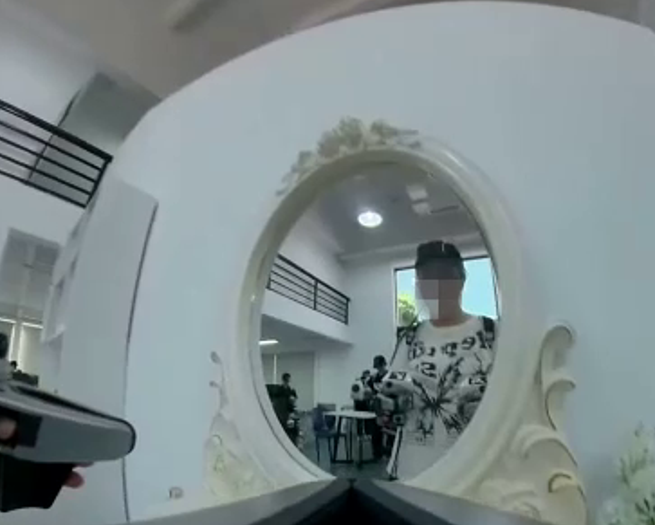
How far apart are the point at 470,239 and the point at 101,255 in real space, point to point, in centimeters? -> Somewhere around 119.7 centimeters.
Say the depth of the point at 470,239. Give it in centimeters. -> Somewhere near 37.9 centimeters.
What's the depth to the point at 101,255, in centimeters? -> 92.1 centimeters.
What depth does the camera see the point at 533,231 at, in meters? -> Looks like 0.319 meters.
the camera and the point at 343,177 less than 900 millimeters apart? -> Yes
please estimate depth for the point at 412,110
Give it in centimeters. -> It's 51.5 centimeters away.
